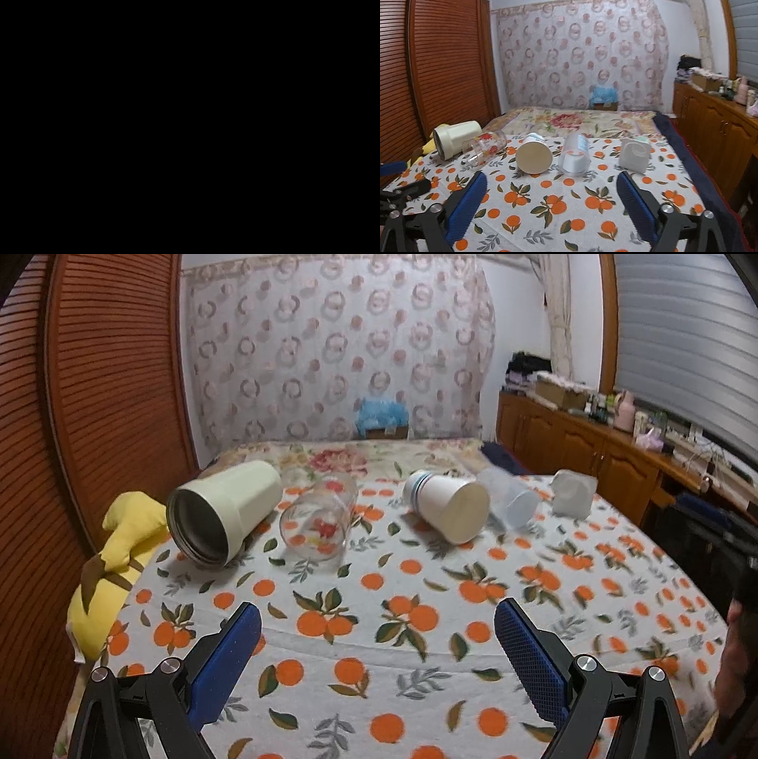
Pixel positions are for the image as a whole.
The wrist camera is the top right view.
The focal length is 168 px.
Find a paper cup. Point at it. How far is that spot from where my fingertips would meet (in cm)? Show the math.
Where the fingertips would meet: at (552, 173), depth ≈ 12.9 cm
Paper cup: at (533, 155), depth ≈ 31.2 cm
Ahead = object depth - fingertip depth = 31.2 - 12.9 = 18.3 cm
Right of the fingertips ≈ -3.5 cm
Down from the fingertips ≈ 1.5 cm
Total distance = √(ahead² + right² + down²) = √(18.3² + (-3.5)² + 1.5²) = 18.7 cm
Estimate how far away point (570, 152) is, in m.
0.305
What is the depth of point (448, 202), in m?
0.073
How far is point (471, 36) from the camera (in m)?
1.106
